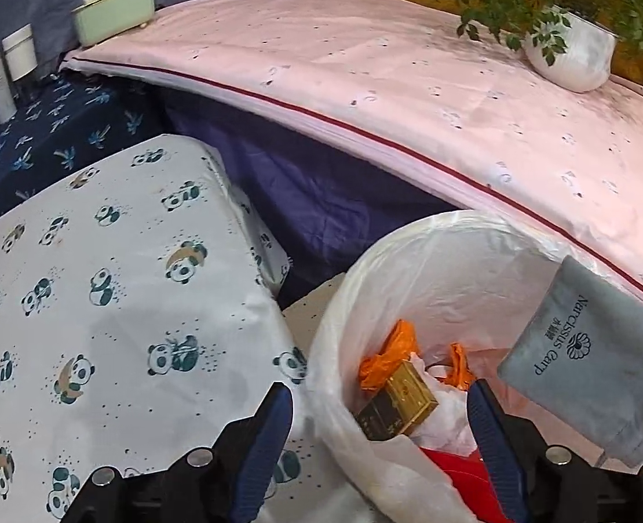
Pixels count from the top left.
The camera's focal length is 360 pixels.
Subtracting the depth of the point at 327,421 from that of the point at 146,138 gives 19.7 in.
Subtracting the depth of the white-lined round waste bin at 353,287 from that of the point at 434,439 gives 2.1 in.
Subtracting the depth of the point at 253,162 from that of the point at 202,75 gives -11.2 in.
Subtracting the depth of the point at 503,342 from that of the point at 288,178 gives 12.3 in.
